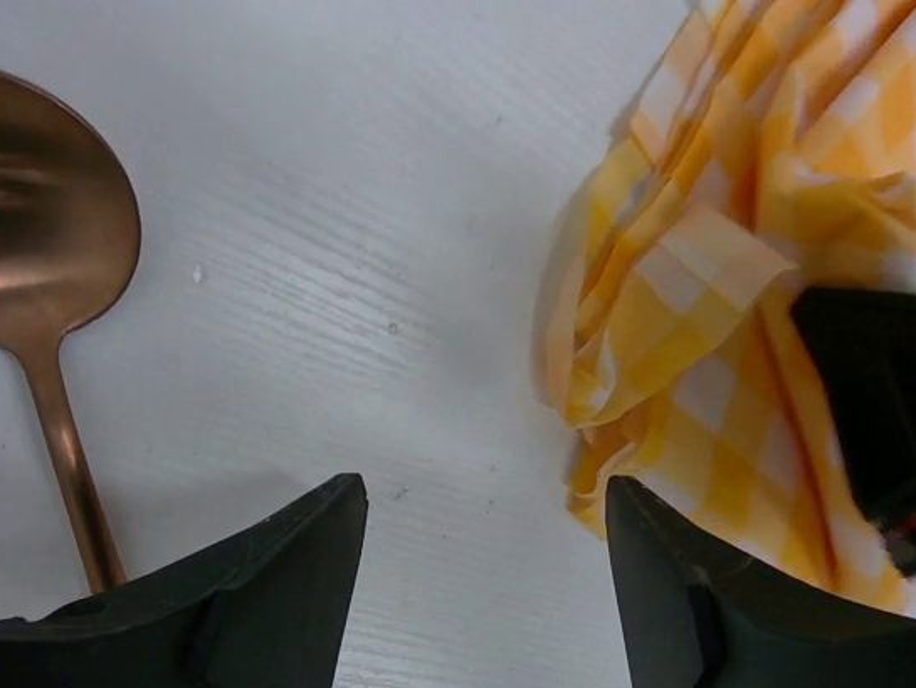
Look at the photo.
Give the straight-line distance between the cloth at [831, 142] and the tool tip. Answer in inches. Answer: I'd put it at 7.1in.
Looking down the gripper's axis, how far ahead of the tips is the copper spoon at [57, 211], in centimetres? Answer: 2.5cm from the fingertips.
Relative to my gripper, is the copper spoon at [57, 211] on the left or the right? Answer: Left, judging by the image.
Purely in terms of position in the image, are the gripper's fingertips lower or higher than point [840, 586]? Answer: In the image, the gripper's fingertips appear higher than point [840, 586].
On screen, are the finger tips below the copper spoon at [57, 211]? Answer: Yes.
